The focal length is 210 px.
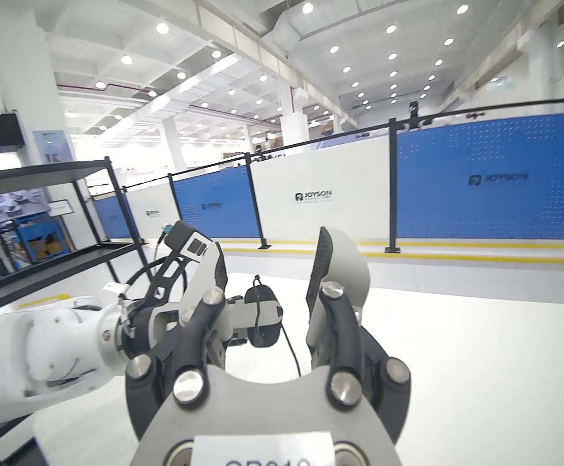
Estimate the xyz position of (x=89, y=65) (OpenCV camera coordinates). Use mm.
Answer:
(-3223, -2822, 3189)

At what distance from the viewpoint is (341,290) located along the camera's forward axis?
0.285 ft

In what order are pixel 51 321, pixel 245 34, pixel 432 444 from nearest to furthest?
pixel 51 321 → pixel 432 444 → pixel 245 34

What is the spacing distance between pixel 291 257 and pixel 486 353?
229.2 centimetres

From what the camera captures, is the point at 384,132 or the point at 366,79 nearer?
the point at 384,132

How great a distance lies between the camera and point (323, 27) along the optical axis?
3626mm

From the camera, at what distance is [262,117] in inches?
250.15

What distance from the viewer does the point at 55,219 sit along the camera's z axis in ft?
6.887

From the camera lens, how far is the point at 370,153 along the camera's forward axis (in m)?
1.963

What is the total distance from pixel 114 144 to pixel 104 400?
6340 millimetres

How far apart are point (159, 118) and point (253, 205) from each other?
161.79 inches

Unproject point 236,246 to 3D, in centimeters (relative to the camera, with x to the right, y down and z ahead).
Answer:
(-68.7, 23.3, 310.3)

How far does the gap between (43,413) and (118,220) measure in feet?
12.812

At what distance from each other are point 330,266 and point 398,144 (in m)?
2.127

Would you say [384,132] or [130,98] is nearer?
[384,132]

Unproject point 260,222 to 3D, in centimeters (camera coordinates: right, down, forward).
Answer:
(-31.6, -10.7, 282.0)

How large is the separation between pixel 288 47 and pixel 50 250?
480.9 cm

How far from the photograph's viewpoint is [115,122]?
490.5cm

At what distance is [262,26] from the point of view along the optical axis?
11.136 feet

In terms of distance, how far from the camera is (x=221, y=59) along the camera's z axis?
3692 mm

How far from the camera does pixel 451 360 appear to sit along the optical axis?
0.342 meters

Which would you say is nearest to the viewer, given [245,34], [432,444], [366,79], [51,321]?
[51,321]
